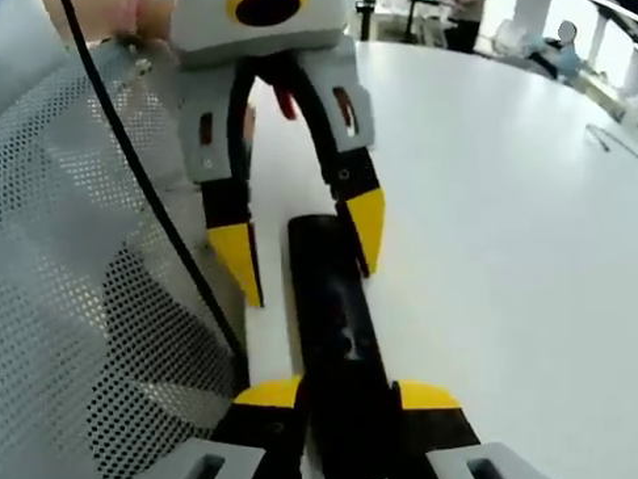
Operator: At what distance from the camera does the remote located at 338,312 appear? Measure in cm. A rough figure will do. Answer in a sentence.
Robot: From the lens, the remote located at 338,312 is about 13 centimeters away.
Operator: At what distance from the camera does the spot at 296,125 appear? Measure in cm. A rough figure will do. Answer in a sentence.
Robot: From the lens, the spot at 296,125 is about 27 centimeters away.
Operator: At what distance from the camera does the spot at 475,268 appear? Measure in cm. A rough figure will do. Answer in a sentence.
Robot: From the lens, the spot at 475,268 is about 16 centimeters away.
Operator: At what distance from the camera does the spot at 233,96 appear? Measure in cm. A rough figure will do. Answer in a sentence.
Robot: From the lens, the spot at 233,96 is about 12 centimeters away.
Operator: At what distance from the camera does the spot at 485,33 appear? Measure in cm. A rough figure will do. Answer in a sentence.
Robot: From the lens, the spot at 485,33 is about 216 centimeters away.
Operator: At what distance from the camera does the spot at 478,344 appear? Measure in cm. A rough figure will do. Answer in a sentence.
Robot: From the lens, the spot at 478,344 is about 13 centimeters away.
